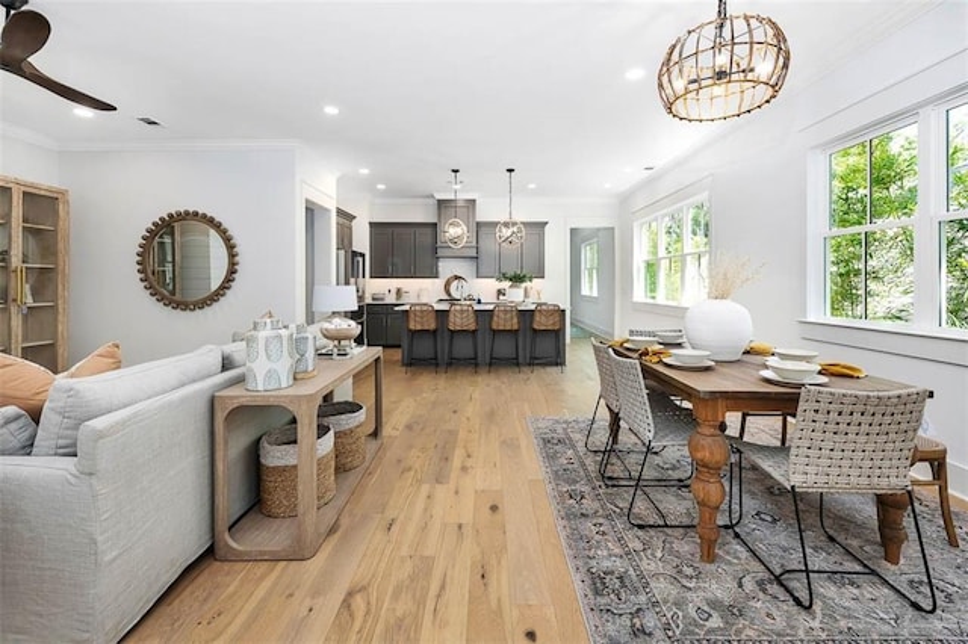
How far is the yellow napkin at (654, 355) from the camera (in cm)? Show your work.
Edges: (640, 359), (669, 350)
True size ~ 17.3 cm
Size in the image = sqrt((669 - 640)**2 + (359 - 350)**2) = 30 px
Focal length ~ 460 px
Distance = focal length * true size / size in the image = 460 * 17.3 / 30 = 265.3 cm
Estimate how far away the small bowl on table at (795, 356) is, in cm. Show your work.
Edges: (772, 353), (818, 357)
True size ~ 23.9 cm
Size in the image = sqrt((818 - 772)**2 + (357 - 353)**2) = 46 px
Distance = focal length * true size / size in the image = 460 * 23.9 / 46 = 239.0 cm
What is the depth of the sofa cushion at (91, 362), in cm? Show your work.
Edges: (58, 376), (122, 360)
True size ~ 27.1 cm
Size in the image = sqrt((122 - 58)**2 + (376 - 360)**2) = 66 px
Distance = focal length * true size / size in the image = 460 * 27.1 / 66 = 188.9 cm
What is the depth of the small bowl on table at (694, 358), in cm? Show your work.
Edges: (670, 356), (710, 357)
True size ~ 19.9 cm
Size in the image = sqrt((710 - 670)**2 + (357 - 356)**2) = 40 px
Distance = focal length * true size / size in the image = 460 * 19.9 / 40 = 228.8 cm
